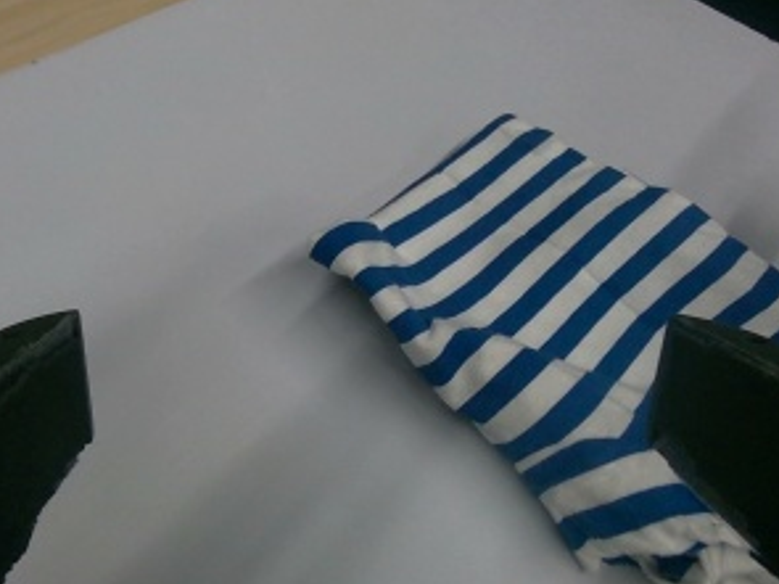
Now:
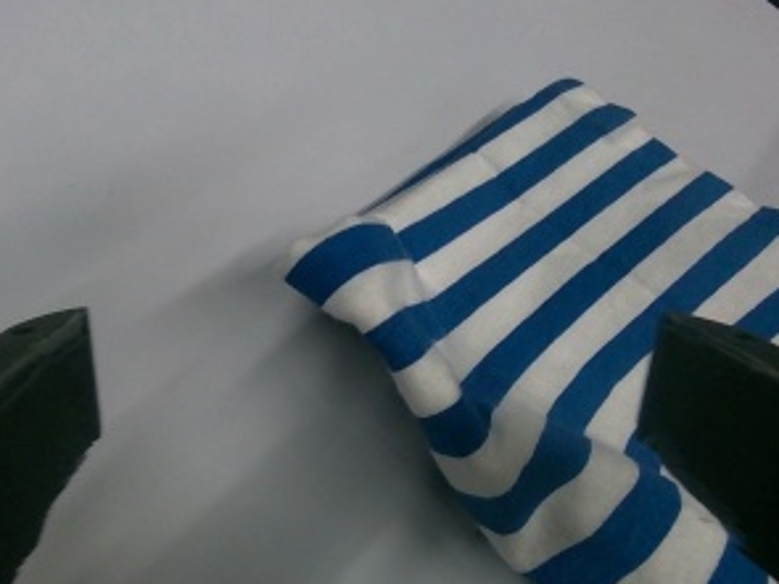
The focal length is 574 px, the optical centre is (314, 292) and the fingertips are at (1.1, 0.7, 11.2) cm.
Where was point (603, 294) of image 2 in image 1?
[528, 255]
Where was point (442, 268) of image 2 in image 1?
[415, 248]
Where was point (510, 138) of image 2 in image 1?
[465, 160]
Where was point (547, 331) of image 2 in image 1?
[489, 282]
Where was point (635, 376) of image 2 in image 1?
[550, 306]
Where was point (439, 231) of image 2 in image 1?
[414, 225]
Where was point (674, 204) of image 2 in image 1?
[582, 192]
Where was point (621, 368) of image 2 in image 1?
[541, 301]
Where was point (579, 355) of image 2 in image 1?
[511, 295]
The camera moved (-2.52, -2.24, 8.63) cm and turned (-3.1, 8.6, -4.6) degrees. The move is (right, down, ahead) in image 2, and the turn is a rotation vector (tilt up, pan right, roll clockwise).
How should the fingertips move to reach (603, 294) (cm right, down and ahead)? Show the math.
Match in image 1: (528, 255)
Lens distortion: small
Corrected for the turn = (528, 255) rotated by (3.1, -8.6, 4.6) degrees = (438, 239)
Disparity in x = 438 − 603 = -165 px
Pixels from centre = 438 − 314 = 124 px
Depth = (focal length × move right − pixels from centre × move ahead) ÷ disparity = (574 × (-2.52) − 124 × 8.63) ÷ (-165) = (-1446.48 − 1070.12) ÷ (-165) = -2516.6 ÷ (-165) = 15.3 cm
Right of the camera = (x − centre x) × depth ÷ focal length = (603 − 314) × 15.3 ÷ 574 = 7.7 cm
Down from the camera = (y − centre y) × depth ÷ focal length = (294 − 292) × 15.3 ÷ 574 = 0.1 cm
Offset = (right, down, depth) − fingertips = (7.7, 0.1, 15.3) − (1.1, 0.7, 11.2) = (6.6, -0.6, 4.1) cm
If I closed now, would that point be between the fingertips? no
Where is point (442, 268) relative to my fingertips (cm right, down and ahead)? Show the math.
Match in image 1: (415, 248)
Lens distortion: small
Corrected for the turn = (415, 248) rotated by (3.1, -8.6, 4.6) degrees = (333, 222)
Disparity in x = 333 − 442 = -109 px
Pixels from centre = 333 − 314 = 19 px
Depth = (focal length × move right − pixels from centre × move ahead) ÷ disparity = (574 × (-2.52) − 19 × 8.63) ÷ (-109) = (-1446.48 − 163.97) ÷ (-109) = -1610.45 ÷ (-109) = 14.8 cm
Right of the camera = (x − centre x) × depth ÷ focal length = (442 − 314) × 14.8 ÷ 574 = 3.3 cm
Down from the camera = (y − centre y) × depth ÷ focal length = (268 − 292) × 14.8 ÷ 574 = -0.6 cm
Offset = (right, down, depth) − fingertips = (3.3, -0.6, 14.8) − (1.1, 0.7, 11.2) = (2.2, -1.3, 3.6) cm
If I closed now, would that point be between the fingertips? no
